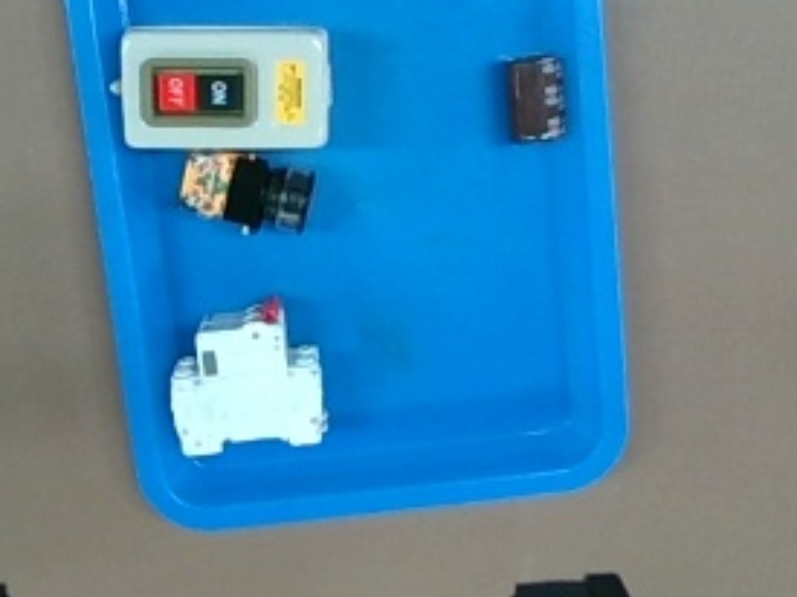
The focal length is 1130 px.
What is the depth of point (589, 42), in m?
0.562
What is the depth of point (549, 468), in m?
0.605
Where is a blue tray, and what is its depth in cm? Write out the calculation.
Pixel: (450, 276)
Endpoints: (101, 221), (611, 166)
Apparent span = sqrt((611 - 101)**2 + (221 - 166)**2) = 513 px
True span ~ 26.1 cm
Depth = focal length * true span / apparent span = 1130 * 26.1 / 513 = 57.5 cm
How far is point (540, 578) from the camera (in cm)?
64.7
